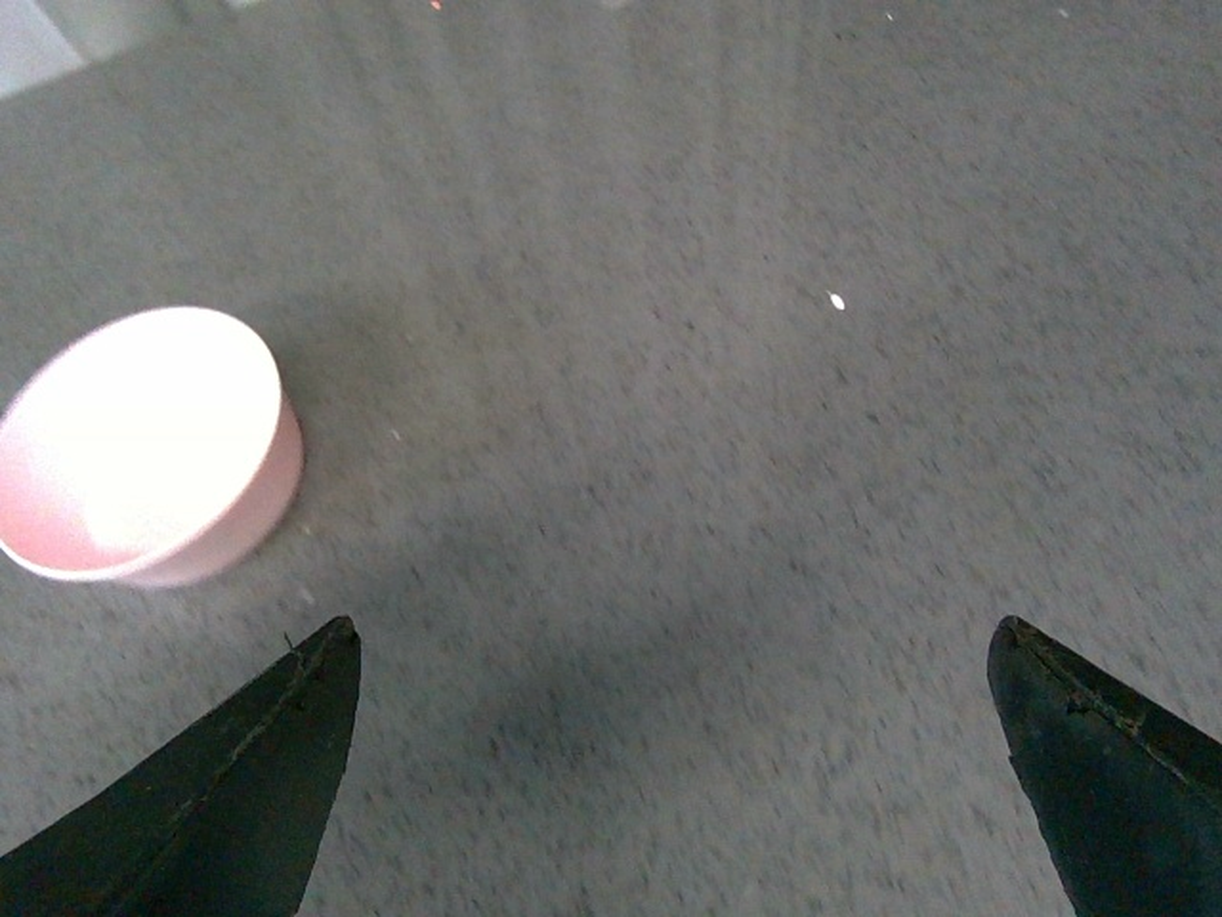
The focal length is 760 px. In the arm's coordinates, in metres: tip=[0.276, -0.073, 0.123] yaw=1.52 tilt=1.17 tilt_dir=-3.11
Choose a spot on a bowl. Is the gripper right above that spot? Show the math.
Bowl: at (149, 447)
Going straight down, the gripper lands at: (723, 860)
Gap right in the picture ≈ -0.230 m
Gap up in the picture ≈ 0.154 m
Picture right, in the arm's axes = (cos(yaw), sin(yaw)) = (cos(1.52), sin(1.52)) = (0.051, 0.999)
Picture up, in the arm's axes = (-sin(yaw), cos(yaw)) = (-0.999, 0.051)
Move = gap right × picture right + gap up × picture up = -0.230 × (0.051, 0.999) + 0.154 × (-0.999, 0.051) = (-0.166, -0.222) m
Goal = tip + move = (0.276, -0.073) + (-0.166, -0.222) = (0.110, -0.295) m
Length of the move = √((-0.166)² + (-0.222)²) = 0.277 m
Lined up (within 0.02 m)? 0.277 ≥ 0.02, so no
